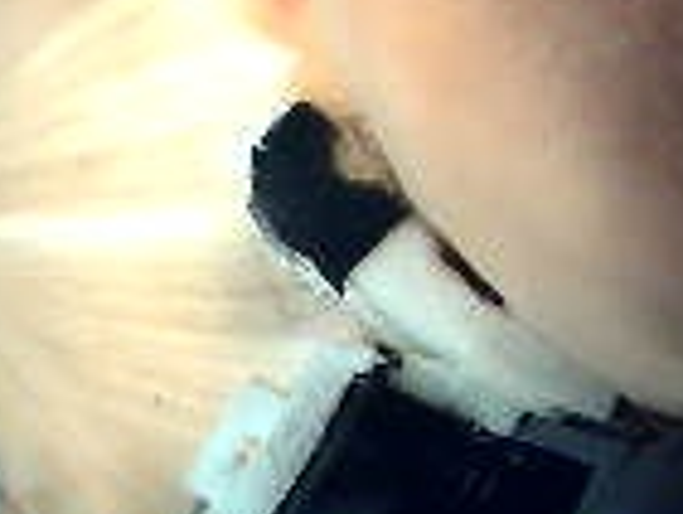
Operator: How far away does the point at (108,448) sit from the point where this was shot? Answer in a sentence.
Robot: The point at (108,448) is at a depth of 13.2 centimeters.
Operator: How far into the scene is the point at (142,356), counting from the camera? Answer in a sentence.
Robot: In this image, the depth of the point at (142,356) is roughly 10.6 centimeters.
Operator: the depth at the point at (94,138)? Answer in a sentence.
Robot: The distance from the camera to the point at (94,138) is 9.7 centimeters.
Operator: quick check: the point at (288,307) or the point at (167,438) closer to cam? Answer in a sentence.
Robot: The nearer to the camera, of the point at (288,307) and the point at (167,438), is the point at (288,307).
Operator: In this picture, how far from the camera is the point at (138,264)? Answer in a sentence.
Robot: Relative to the camera, the point at (138,264) sits at a depth of 9.9 centimeters.
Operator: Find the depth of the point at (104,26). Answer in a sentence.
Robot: The depth at the point at (104,26) is 8.7 centimeters.
